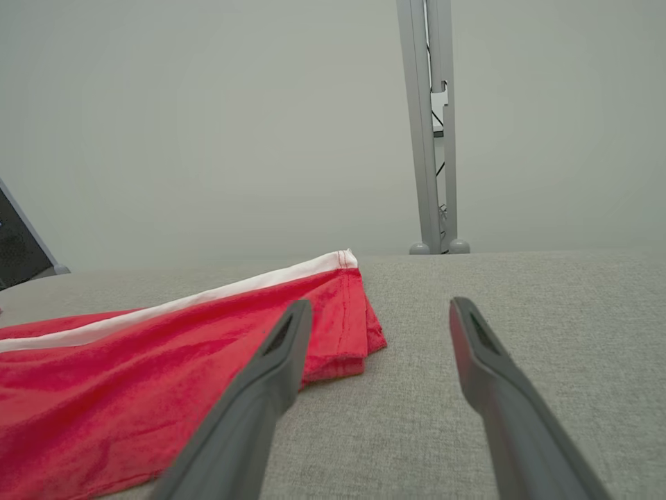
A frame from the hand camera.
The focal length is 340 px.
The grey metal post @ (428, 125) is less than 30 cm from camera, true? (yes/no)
No
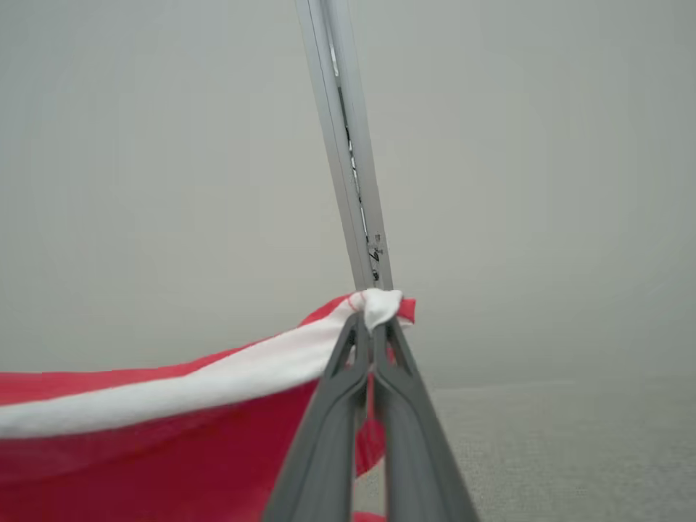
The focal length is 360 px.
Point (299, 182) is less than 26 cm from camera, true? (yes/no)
No
